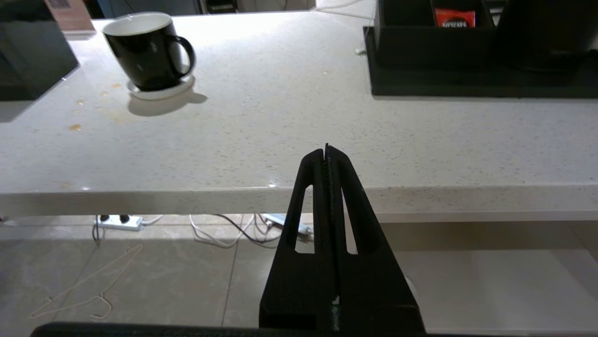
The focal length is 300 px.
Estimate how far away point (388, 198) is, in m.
0.30
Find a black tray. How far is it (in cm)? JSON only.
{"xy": [495, 81], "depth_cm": 44.1}
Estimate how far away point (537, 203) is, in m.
0.30
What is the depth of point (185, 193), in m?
0.31
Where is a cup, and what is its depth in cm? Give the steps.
Location: (140, 34)
Endpoints: (122, 68), (175, 33)
Size in the image = sqrt((175 - 122)^2 + (68 - 33)^2) = 64 px
Physical size: about 8.8 cm
Depth = focal length * physical size / size in the image = 300 * 8.8 / 64 = 41.2 cm
